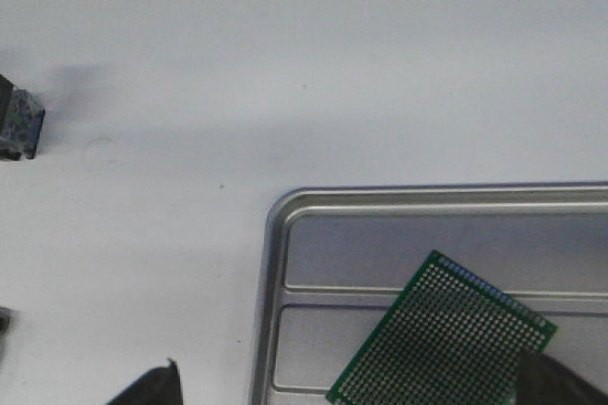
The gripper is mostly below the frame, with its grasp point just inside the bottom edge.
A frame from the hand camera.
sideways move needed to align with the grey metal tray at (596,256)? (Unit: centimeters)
right: 10.5 centimetres
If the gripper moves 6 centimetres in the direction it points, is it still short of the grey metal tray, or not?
yes
